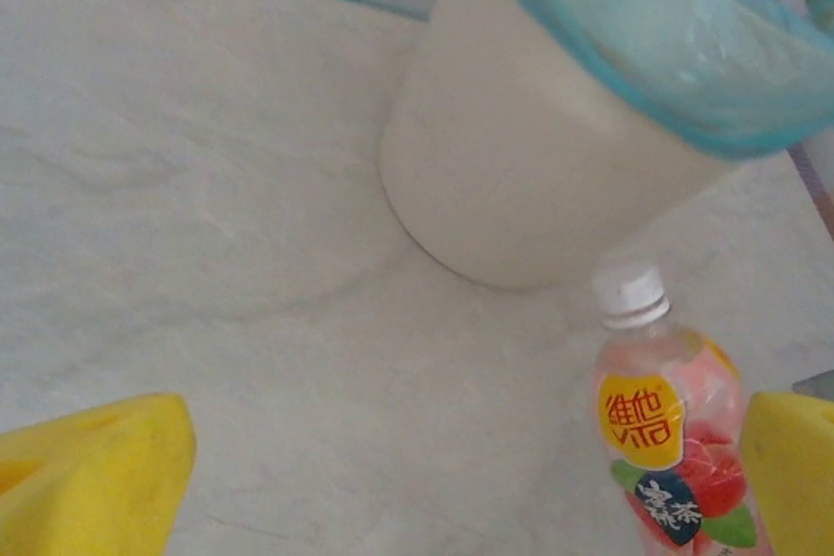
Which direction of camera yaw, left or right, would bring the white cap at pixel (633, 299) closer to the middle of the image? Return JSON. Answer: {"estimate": "right"}
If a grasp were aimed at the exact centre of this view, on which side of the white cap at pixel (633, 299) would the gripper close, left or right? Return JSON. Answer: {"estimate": "left"}
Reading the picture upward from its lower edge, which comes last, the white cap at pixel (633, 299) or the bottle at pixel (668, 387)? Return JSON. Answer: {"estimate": "the white cap"}
